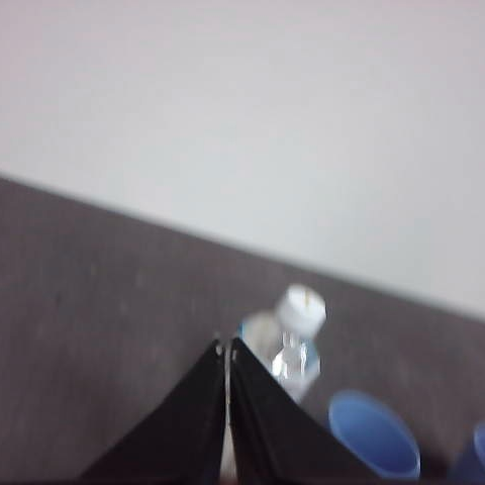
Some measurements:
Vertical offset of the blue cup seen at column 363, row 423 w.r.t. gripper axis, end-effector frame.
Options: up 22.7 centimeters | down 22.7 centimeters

down 22.7 centimeters

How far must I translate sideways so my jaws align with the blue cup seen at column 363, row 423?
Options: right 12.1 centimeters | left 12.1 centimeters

right 12.1 centimeters

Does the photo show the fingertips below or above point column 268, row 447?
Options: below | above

above

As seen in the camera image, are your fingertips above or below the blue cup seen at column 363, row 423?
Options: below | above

above

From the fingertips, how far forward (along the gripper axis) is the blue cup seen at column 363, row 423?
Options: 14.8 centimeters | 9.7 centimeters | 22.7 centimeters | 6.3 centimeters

22.7 centimeters

